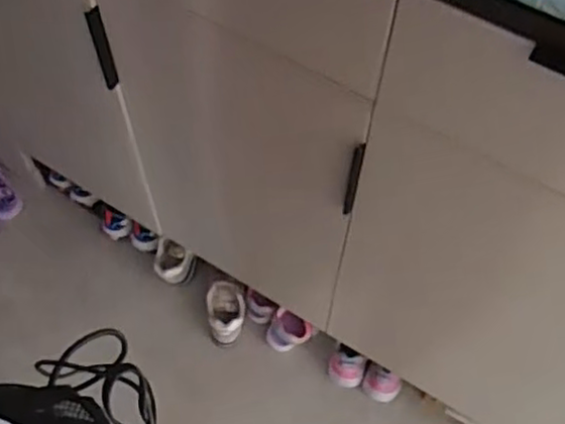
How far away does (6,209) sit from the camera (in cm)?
165.8

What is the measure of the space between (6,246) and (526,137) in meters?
1.35

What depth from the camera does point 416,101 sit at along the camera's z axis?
0.75 m

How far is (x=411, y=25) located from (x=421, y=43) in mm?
22

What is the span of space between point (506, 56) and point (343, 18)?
16.1cm

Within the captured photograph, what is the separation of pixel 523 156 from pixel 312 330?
0.86m

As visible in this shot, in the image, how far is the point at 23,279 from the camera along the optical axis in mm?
1683

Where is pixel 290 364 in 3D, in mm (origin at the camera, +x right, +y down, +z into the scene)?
(16, 335, 1521)

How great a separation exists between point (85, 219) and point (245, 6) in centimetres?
103.8

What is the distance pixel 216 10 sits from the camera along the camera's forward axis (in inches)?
32.71

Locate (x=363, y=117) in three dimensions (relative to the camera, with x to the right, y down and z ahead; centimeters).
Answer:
(9.0, -10.3, 81.9)

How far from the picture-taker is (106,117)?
117.0cm

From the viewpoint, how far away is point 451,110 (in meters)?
0.73

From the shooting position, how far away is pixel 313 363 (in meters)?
1.51

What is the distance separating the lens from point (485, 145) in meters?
0.73

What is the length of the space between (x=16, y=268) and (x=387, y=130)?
1.18m

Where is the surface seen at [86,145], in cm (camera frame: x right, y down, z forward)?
(-36.6, -12.0, 132.3)

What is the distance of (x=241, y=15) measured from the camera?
0.81 m
